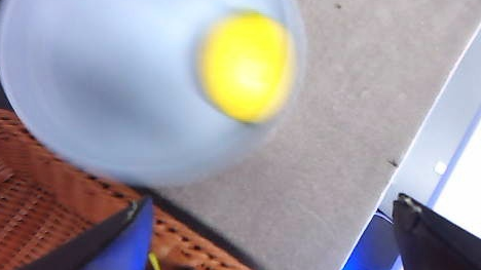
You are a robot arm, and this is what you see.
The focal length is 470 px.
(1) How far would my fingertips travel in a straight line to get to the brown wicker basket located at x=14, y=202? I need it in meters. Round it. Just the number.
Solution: 0.31
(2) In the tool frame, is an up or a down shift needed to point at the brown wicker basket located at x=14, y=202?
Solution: down
